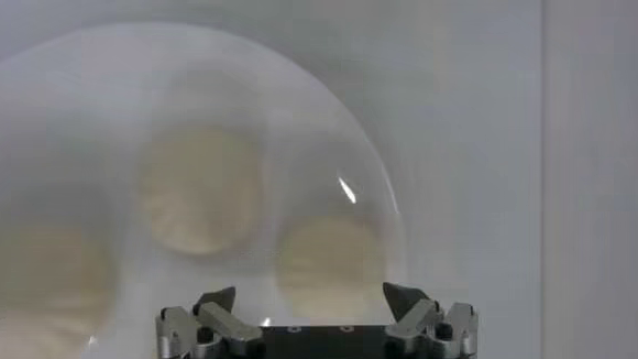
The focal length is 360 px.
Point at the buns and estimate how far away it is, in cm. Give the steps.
Pixel: (202, 191)
Edges: (200, 126), (200, 254)
Span in pixels = 254 - 126 = 128 px
Physical span ≈ 8.7 cm
Distance from the camera = focal length * physical span / span in pixels = 360 * 8.7 / 128 = 24.5 cm
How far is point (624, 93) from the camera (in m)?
0.398
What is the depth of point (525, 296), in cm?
35.6
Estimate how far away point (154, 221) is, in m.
0.236
